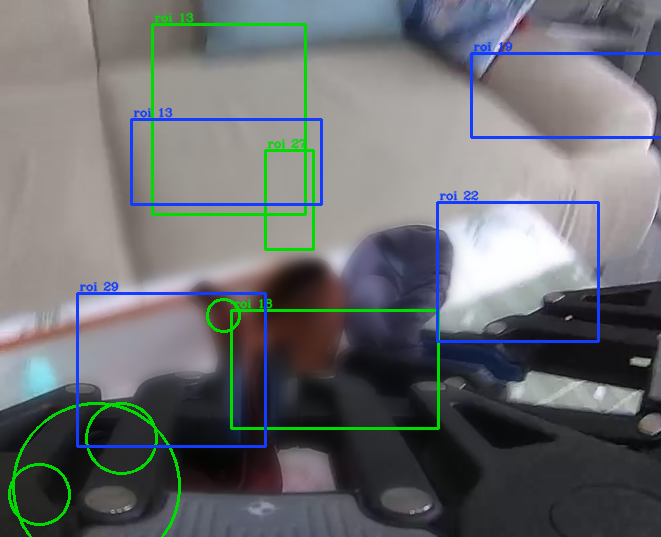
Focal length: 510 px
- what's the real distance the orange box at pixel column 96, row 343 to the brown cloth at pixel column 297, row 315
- 0.276 m
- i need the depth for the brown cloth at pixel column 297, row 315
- 0.143 m
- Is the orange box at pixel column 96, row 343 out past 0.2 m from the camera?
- yes
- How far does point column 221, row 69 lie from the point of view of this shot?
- 0.842 m
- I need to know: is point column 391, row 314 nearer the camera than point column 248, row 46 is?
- yes
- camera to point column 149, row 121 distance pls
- 0.717 m
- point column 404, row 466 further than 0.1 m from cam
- no
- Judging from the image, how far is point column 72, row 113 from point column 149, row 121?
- 0.156 m
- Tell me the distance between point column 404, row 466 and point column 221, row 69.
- 0.888 m
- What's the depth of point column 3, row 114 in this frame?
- 0.719 m
